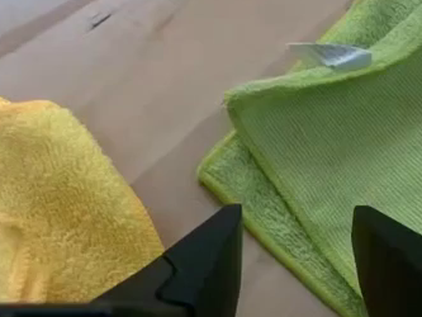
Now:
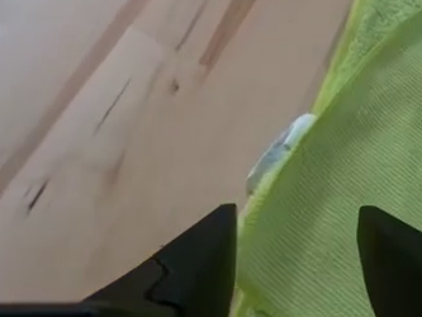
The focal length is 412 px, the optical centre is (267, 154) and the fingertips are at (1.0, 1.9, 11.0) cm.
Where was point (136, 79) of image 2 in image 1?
out of view
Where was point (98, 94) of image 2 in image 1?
out of view
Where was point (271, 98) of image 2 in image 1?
[298, 13]
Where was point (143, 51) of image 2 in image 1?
out of view
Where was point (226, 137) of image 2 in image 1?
[254, 28]
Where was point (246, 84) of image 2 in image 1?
out of view
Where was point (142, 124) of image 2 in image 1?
[194, 0]
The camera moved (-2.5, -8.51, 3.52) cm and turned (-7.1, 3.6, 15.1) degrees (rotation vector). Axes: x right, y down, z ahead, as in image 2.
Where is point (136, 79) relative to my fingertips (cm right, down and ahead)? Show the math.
Same point in image 1: out of view, so can't triangulate
Depth by eye ≈ 18.4 cm
Right of the camera = (x - centre x) · depth / focal length = (136 - 267) · 18.4 / 412 = -5.9 cm
Down from the camera = (y - centre y) · depth / focal length = (79 - 154) · 18.4 / 412 = -3.3 cm
Offset = (right, down, depth) - fingertips = (-5.9, -3.3, 18.4) - (1.0, 1.9, 11.0) = (-6.9, -5.2, 7.4) cm
Would the fingertips close on that exact spot? no
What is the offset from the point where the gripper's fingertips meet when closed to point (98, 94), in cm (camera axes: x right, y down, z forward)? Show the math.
Same point in image 1: out of view, so can't triangulate
Depth by eye ≈ 17.9 cm
Right of the camera = (x - centre x) · depth / focal length = (98 - 267) · 17.9 / 412 = -7.3 cm
Down from the camera = (y - centre y) · depth / focal length = (94 - 154) · 17.9 / 412 = -2.6 cm
Offset = (right, down, depth) - fingertips = (-7.3, -2.6, 17.9) - (1.0, 1.9, 11.0) = (-8.3, -4.5, 6.9) cm
Would the fingertips close on that exact spot? no
